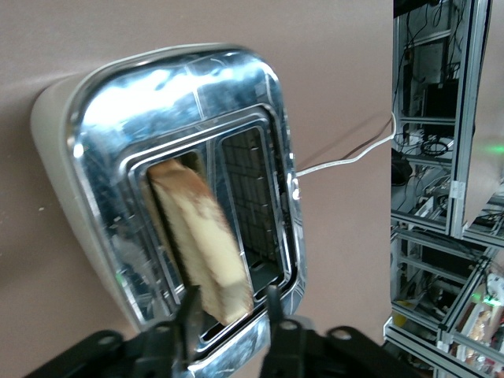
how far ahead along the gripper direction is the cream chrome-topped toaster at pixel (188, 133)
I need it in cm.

2.1

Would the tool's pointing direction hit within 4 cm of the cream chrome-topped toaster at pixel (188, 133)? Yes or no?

no

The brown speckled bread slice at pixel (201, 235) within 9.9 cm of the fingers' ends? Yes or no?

yes

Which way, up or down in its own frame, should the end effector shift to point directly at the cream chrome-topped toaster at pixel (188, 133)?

up

